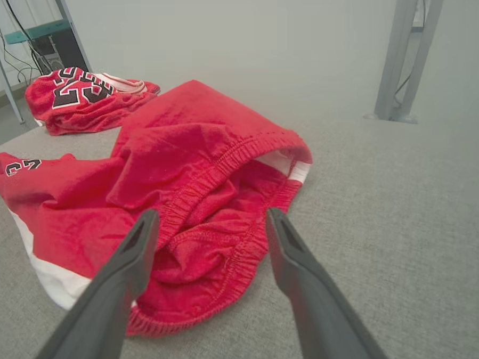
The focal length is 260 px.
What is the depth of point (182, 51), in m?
0.74
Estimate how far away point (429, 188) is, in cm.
21.1
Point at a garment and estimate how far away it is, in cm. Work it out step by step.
Location: (205, 164)
Edge pixels: (32, 263), (310, 158)
Apparent size = √((310 - 32)² + (263 - 158)²) = 297 px
Real size ≈ 22.9 cm
Depth = focal length × real size / apparent size = 260 × 22.9 / 297 = 20.0 cm
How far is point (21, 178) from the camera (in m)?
0.23
